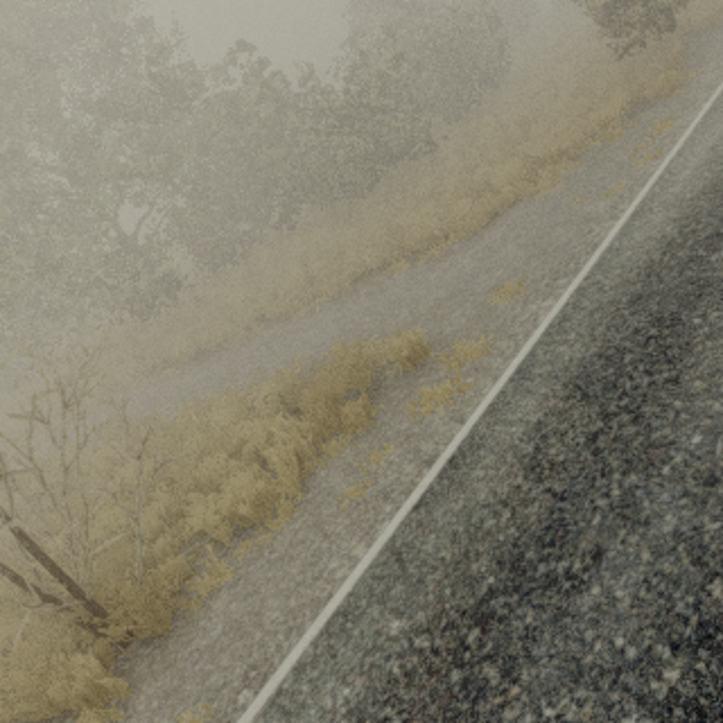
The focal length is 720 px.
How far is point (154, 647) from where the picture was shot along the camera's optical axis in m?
7.87

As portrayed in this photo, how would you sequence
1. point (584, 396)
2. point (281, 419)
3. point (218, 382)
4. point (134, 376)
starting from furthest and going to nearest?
point (134, 376) > point (218, 382) > point (281, 419) > point (584, 396)

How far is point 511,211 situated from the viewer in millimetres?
13650

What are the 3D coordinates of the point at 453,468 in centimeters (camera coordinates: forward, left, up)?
(692, -89, -96)

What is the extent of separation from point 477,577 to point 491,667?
2.69 feet

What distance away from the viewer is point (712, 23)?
1690cm

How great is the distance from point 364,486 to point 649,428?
3336 mm

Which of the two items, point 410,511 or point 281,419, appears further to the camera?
point 281,419

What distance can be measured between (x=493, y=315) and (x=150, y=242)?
16.9 meters

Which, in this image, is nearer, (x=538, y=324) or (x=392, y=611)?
(x=392, y=611)

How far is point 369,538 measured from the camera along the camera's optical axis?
7.06m

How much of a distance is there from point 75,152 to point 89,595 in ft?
53.0

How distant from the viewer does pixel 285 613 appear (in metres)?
6.97

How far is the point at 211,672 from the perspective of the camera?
693cm

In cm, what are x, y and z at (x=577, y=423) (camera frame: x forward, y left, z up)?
(620, -188, -50)

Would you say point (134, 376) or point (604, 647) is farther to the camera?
point (134, 376)

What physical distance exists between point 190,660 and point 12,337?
17797mm

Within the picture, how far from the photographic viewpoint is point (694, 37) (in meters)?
17.2

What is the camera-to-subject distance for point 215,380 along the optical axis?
52.1 ft

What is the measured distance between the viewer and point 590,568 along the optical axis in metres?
4.79

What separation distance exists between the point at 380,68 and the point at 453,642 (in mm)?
20048

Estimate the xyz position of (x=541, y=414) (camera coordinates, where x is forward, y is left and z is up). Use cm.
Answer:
(669, -169, -45)

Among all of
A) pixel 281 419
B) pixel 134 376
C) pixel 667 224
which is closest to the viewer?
pixel 667 224
